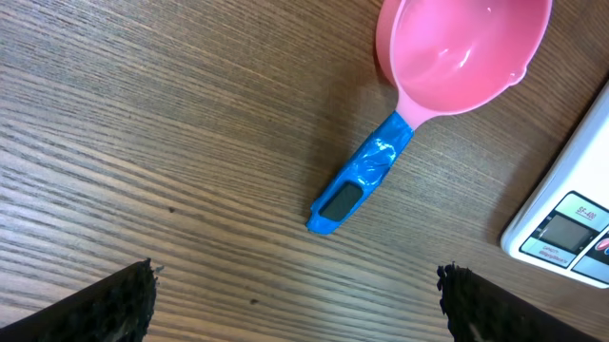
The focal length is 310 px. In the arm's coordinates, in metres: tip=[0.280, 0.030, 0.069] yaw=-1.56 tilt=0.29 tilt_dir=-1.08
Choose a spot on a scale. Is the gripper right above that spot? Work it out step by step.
Scale: pixel (555, 237)
Where the gripper would land: (265, 185)
Offset right in the picture ≈ 0.212 m
Offset up in the picture ≈ -0.054 m
Picture right, in the arm's axes = (cos(yaw), sin(yaw)) = (cos(-1.56), sin(-1.56)) = (0.011, -1.000)
Picture up, in the arm's axes = (-sin(yaw), cos(yaw)) = (1.000, 0.011)
Move = offset right × picture right + offset up × picture up = 0.212 × (0.011, -1.000) + (-0.054) × (1.000, 0.011) = (-0.052, -0.213) m
Goal = tip + move = (0.280, 0.030) + (-0.052, -0.213) = (0.228, -0.183) m
Length of the move = √((-0.052)² + (-0.213)²) = 0.219 m
Lined up (within 0.02 m)? 0.219 ≥ 0.02, so no
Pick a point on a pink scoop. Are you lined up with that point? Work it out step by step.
Pink scoop: pixel (458, 46)
Where the gripper would land: (265, 185)
Offset right in the picture ≈ 0.105 m
Offset up in the picture ≈ 0.075 m
Picture right, in the arm's axes = (cos(yaw), sin(yaw)) = (cos(-1.56), sin(-1.56)) = (0.011, -1.000)
Picture up, in the arm's axes = (-sin(yaw), cos(yaw)) = (1.000, 0.011)
Move = offset right × picture right + offset up × picture up = 0.105 × (0.011, -1.000) + 0.075 × (1.000, 0.011) = (0.076, -0.104) m
Goal = tip + move = (0.280, 0.030) + (0.076, -0.104) = (0.356, -0.074) m
Length of the move = √(0.076² + (-0.104)²) = 0.129 m
Lined up (within 0.02 m)? 0.129 ≥ 0.02, so no
